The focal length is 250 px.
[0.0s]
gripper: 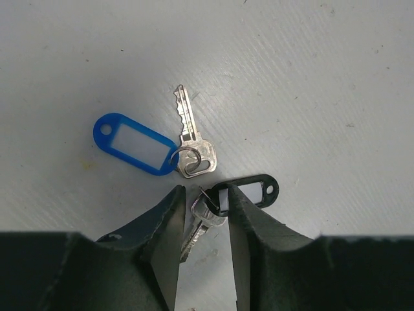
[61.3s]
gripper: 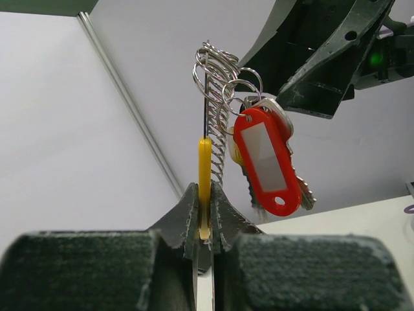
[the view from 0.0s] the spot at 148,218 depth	92 millimetres
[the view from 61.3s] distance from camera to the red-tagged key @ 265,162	173 millimetres
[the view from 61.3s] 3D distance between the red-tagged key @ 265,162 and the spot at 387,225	573 millimetres
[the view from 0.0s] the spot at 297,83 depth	159 millimetres
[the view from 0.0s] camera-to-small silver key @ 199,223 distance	158 millimetres
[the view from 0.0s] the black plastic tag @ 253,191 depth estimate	162 millimetres
